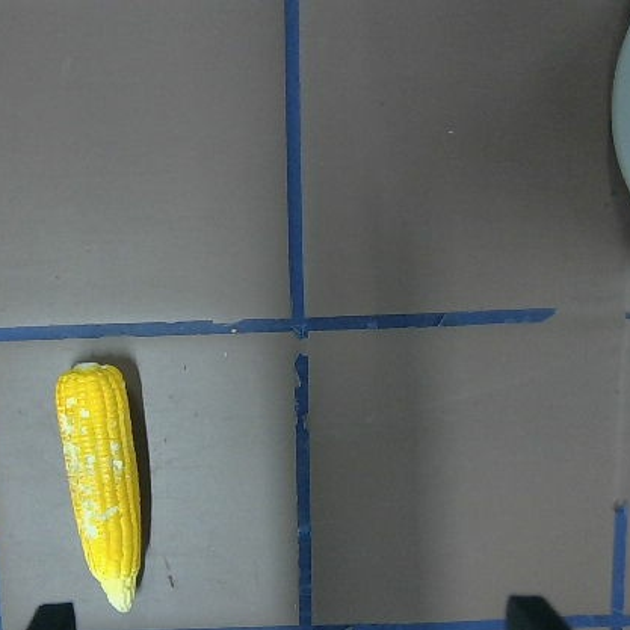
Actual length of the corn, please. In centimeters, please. 18cm.
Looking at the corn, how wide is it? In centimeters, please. 5cm.
